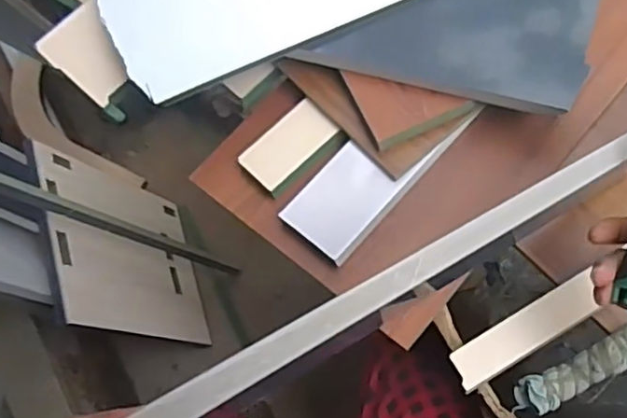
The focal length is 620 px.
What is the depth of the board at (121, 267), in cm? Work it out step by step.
Edges: (34, 141), (208, 345)
Real span: about 42.6 cm
Apparent span = sqrt((208 - 34)^2 + (345 - 141)^2) = 268 px
Depth = focal length * real span / apparent span = 620 * 42.6 / 268 = 98.6 cm
